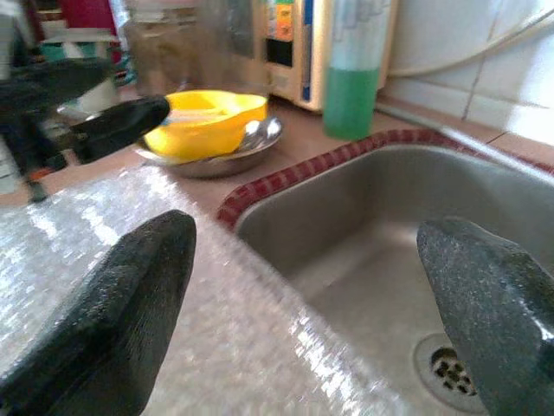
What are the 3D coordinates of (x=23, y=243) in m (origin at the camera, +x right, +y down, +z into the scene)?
(-0.171, 0.027, 0.234)

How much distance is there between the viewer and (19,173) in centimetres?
20.0

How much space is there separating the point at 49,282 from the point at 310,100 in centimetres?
34.0

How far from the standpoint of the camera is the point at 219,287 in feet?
0.635

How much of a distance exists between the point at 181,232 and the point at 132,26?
0.456 meters

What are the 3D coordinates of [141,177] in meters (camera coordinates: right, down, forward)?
(-0.121, -0.023, 0.309)

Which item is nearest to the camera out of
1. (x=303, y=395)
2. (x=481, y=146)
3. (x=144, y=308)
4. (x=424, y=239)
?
(x=144, y=308)

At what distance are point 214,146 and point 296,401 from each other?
0.777 ft

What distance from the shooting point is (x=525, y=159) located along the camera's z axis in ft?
1.214

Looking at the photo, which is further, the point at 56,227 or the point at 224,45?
the point at 224,45

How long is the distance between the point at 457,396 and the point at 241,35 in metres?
0.472

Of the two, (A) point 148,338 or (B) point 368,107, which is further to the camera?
(B) point 368,107

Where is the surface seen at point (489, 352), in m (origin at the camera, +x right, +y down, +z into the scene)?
(0.043, 0.030, 0.070)

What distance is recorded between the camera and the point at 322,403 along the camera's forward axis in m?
0.140

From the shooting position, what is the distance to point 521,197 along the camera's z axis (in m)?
0.365

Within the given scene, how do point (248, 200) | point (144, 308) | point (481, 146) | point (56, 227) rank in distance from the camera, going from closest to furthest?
point (144, 308) < point (56, 227) < point (248, 200) < point (481, 146)

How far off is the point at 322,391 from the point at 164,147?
0.249 m

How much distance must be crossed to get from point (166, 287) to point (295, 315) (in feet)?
0.356

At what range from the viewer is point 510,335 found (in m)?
0.064

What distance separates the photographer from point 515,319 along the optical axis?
63 millimetres

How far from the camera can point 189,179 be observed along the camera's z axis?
0.331 meters

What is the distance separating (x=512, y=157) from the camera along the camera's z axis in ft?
1.234

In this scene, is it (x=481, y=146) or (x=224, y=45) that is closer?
(x=481, y=146)
